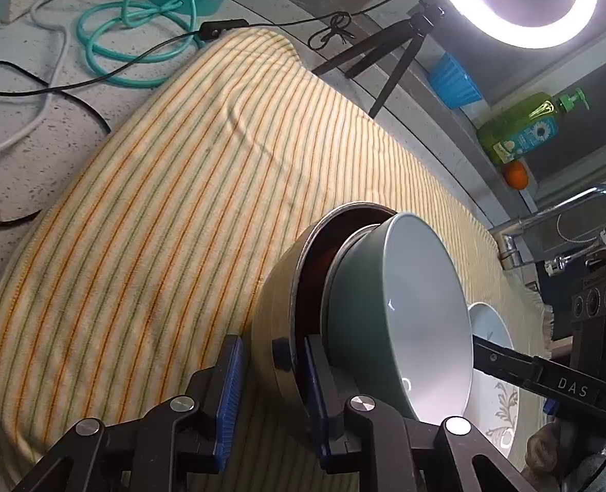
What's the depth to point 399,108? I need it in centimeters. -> Estimated at 51.0 cm.
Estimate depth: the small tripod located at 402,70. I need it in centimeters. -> About 37.8 cm from the camera.
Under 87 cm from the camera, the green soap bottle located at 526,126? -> yes
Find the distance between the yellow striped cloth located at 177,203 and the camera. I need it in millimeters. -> Close to 178 mm.
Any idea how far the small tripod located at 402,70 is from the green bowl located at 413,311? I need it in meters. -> Close to 0.363 m.
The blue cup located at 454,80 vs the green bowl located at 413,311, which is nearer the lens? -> The green bowl, I think.
